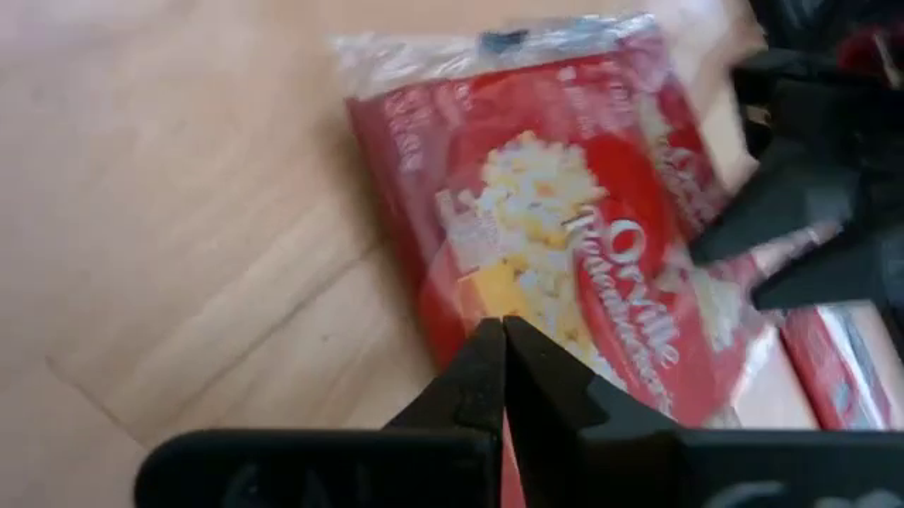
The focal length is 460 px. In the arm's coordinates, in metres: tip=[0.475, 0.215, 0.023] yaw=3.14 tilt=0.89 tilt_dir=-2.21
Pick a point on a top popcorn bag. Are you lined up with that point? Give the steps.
Top popcorn bag: at (526, 126)
Going straight down, the gripper lands at: (449, 342)
Error right in the picture: about 0.008 m
Error up in the picture: about 0.058 m
Picture right, in the arm's axes = (cos(yaw), sin(yaw)) = (cos(3.14), sin(3.14)) = (-1.000, 0.002)
Picture up, in the arm's axes = (-sin(yaw), cos(yaw)) = (-0.002, -1.000)
Move = error right * picture right + error up * picture up = 0.008 * (-1.000, 0.002) + 0.058 * (-0.002, -1.000) = (-0.008, -0.058) m
Goal = tip + move = (0.475, 0.215) + (-0.008, -0.058) = (0.467, 0.157) m
Distance to move = sqrt((-0.008)^2 + (-0.058)^2) = 0.059 m
Lined up (within 0.02 m)? 0.059 >= 0.02, so no
